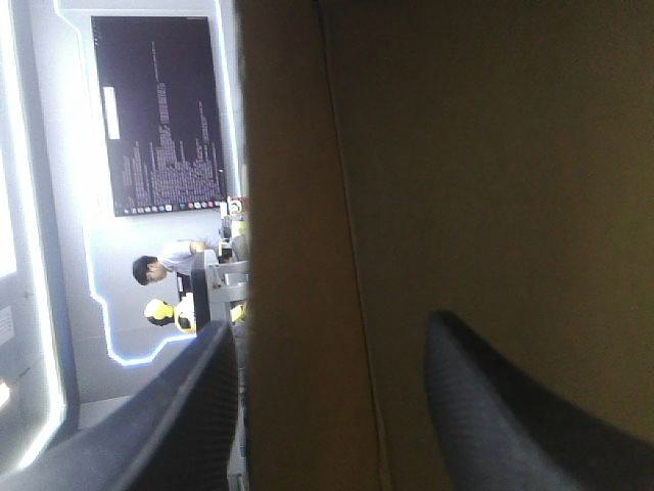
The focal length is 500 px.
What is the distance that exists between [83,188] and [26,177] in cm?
65.9

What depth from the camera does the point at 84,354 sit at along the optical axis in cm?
549.6

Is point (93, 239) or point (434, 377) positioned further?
point (93, 239)

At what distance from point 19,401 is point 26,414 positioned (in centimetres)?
16.6

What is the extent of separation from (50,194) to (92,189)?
38.5 cm

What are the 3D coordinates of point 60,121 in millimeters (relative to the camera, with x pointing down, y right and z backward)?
(-1000, -2632, -5123)

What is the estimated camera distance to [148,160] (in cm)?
538.1

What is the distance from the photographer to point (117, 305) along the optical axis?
18.148ft

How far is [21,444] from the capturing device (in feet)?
14.29

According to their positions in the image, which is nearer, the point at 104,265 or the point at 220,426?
the point at 220,426

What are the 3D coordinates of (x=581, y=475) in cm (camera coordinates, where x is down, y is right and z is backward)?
(2.9, 2.9, -5.8)

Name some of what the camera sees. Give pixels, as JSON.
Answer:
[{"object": "brown wall", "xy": [460, 153]}]

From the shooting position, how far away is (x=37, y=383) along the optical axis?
469.4 cm

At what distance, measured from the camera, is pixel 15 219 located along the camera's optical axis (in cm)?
445.8

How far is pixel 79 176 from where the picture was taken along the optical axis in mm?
5227

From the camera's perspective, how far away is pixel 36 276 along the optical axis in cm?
477.5

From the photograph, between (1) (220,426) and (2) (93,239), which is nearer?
(1) (220,426)

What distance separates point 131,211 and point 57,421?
2.20m
